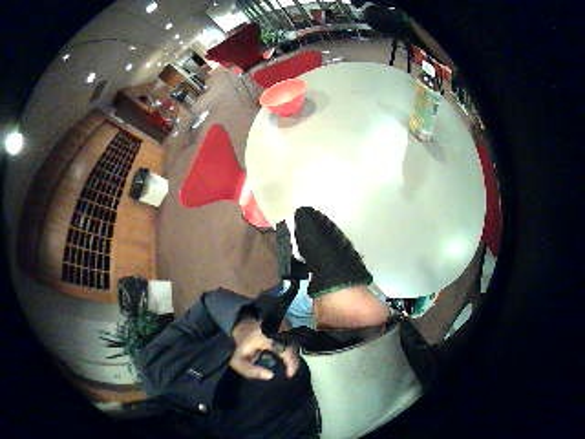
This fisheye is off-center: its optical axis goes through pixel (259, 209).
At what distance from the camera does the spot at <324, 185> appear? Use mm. 311 mm.
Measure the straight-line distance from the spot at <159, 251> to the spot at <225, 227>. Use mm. 1762 mm.
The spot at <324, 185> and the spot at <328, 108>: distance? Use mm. 274 mm.
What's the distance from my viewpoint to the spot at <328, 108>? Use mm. 357 mm.
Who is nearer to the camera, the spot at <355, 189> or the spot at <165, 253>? The spot at <355, 189>.
